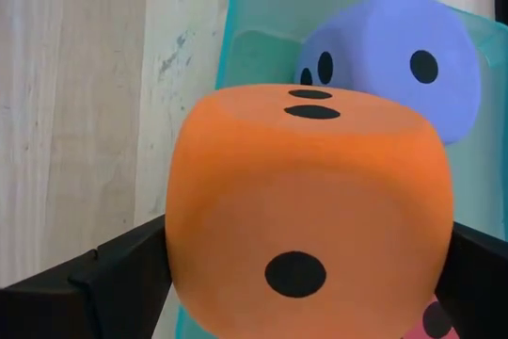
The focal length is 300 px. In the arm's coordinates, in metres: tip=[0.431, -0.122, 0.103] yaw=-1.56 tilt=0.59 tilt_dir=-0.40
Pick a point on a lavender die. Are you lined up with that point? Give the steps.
Lavender die: pixel (396, 70)
Spot straight below the gripper: (295, 222)
Error right in the image ≈ 0.053 m
Error up in the image ≈ 0.068 m
Image right, in the arm's axes = (cos(yaw), sin(yaw)) = (cos(-1.56), sin(-1.56)) = (0.011, -1.000)
Image up, in the arm's axes = (-sin(yaw), cos(yaw)) = (1.000, 0.011)
Move = error right × image right + error up × image up = 0.053 × (0.011, -1.000) + 0.068 × (1.000, 0.011) = (0.069, -0.052) m
New position = tip + move = (0.431, -0.122) + (0.069, -0.052) = (0.500, -0.174) m
Length of the move = √(0.069² + (-0.052)²) = 0.086 m
Lined up (within 0.02 m)? 0.086 ≥ 0.02, so no
